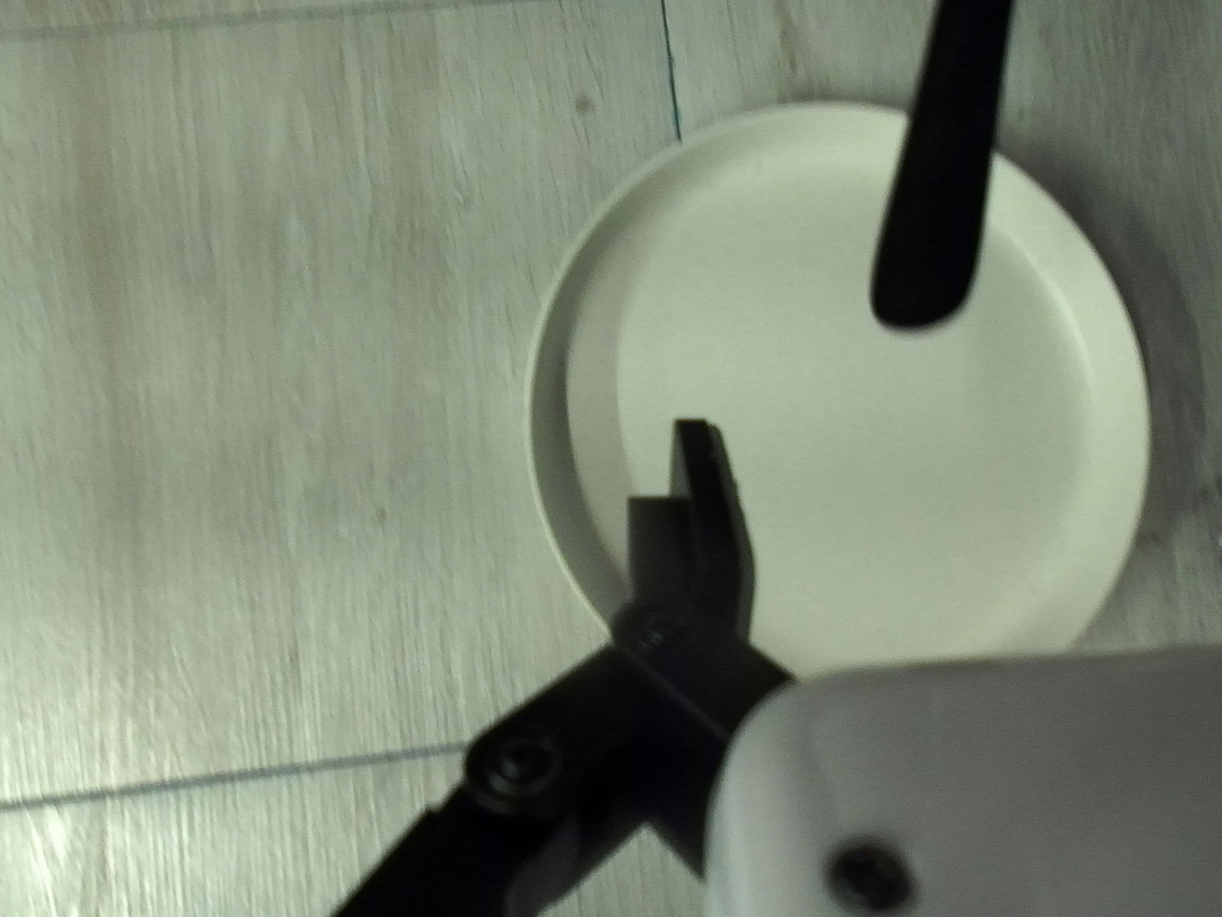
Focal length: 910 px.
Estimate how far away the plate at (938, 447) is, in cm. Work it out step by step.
Actual size ≈ 24.7 cm
Edge pixels: (529, 417), (1140, 356)
Size in the image = √((1140 − 529)² + (417 − 356)²) = 614 px
Distance = focal length × actual size ÷ size in the image = 910 × 24.7 ÷ 614 = 36.6 cm
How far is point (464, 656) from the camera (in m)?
0.370
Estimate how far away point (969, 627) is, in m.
0.378
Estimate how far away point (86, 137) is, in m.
0.375
